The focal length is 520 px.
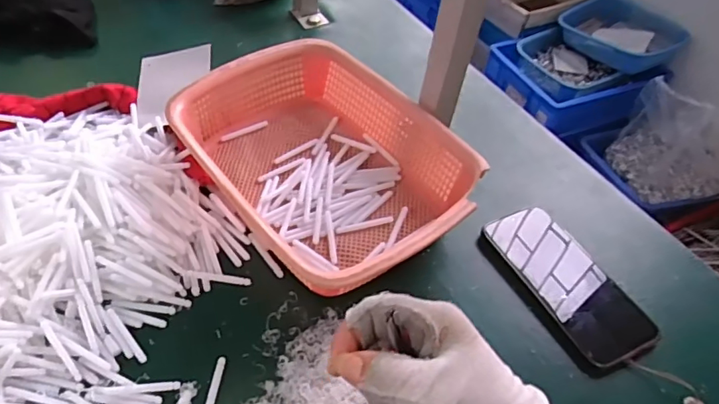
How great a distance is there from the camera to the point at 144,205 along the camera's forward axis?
19.06 inches

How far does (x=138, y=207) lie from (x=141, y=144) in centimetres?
9.2

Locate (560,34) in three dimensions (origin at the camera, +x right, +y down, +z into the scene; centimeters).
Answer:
(53.8, -45.7, 147.9)

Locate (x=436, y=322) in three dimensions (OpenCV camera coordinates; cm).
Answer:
(4.1, 6.7, 29.4)

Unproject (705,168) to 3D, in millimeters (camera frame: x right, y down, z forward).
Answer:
(775, -76, 1263)

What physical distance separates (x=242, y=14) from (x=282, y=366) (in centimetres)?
56.5

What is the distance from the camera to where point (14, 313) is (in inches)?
16.18

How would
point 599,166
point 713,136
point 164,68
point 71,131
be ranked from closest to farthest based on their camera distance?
point 71,131, point 164,68, point 713,136, point 599,166

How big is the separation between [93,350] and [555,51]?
55.32 inches

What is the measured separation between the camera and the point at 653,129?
1.33m

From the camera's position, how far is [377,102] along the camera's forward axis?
0.58 m

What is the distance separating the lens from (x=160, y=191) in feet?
1.66

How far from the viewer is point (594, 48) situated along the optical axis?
1429 millimetres

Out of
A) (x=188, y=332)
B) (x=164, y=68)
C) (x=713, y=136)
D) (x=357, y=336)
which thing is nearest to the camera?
(x=357, y=336)

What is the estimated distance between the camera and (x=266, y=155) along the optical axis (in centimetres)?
57.6

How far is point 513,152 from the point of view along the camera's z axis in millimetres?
613

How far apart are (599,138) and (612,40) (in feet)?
0.90

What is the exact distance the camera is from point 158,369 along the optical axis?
0.42 metres

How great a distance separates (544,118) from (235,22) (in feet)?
2.89

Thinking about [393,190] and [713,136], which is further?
[713,136]

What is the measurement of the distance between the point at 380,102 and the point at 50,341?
1.294 ft

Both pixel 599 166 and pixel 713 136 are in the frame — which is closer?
pixel 713 136

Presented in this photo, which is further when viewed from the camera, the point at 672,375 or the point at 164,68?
the point at 164,68
